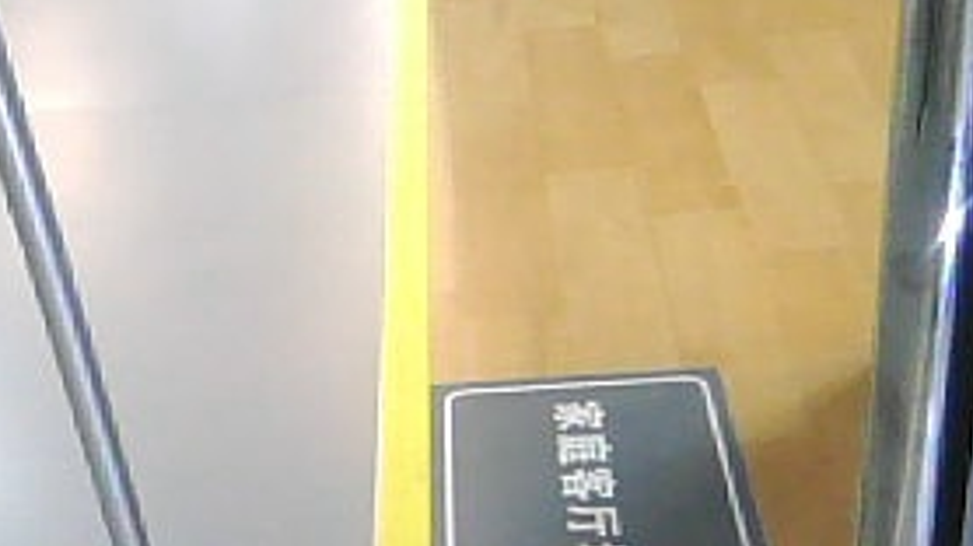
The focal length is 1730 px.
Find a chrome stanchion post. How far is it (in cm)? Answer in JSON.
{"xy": [929, 355], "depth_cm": 95.7}
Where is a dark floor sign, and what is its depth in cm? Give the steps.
Position in the image: (603, 526)
Edge pixels: (439, 529), (753, 510)
Size in pixels = sqrt((753 - 439)^2 + (529 - 510)^2) = 315 px
Actual size: about 29.5 cm
Depth = focal length * actual size / size in pixels = 1730 * 29.5 / 315 = 162.0 cm
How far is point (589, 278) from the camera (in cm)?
200.6
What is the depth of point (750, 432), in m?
1.726
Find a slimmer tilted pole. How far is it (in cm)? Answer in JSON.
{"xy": [40, 246], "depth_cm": 99.7}
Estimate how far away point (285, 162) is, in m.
2.313
